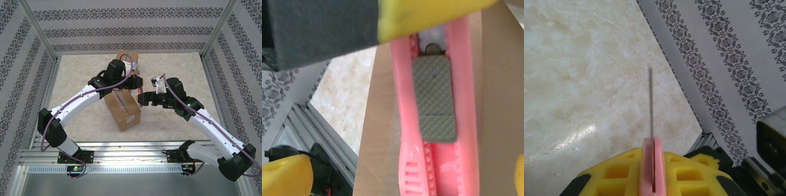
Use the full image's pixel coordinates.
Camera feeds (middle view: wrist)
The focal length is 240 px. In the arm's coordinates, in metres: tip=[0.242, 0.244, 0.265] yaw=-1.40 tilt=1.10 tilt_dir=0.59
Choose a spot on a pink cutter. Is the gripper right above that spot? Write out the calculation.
Pink cutter: at (435, 110)
Spot straight below the gripper: (417, 167)
Error right in the picture ≈ 0.017 m
Error up in the picture ≈ 0.016 m
Picture right, in the arm's axes = (cos(yaw), sin(yaw)) = (cos(-1.40), sin(-1.40)) = (0.170, -0.985)
Picture up, in the arm's axes = (-sin(yaw), cos(yaw)) = (0.985, 0.170)
Move = error right × picture right + error up × picture up = 0.017 × (0.170, -0.985) + 0.016 × (0.985, 0.170) = (0.019, -0.014) m
Target = tip + move = (0.242, 0.244) + (0.019, -0.014) = (0.261, 0.230) m
Length of the move = √(0.019² + (-0.014)²) = 0.024 m
Lined up (within 0.02 m)? 0.024 ≥ 0.02, so no
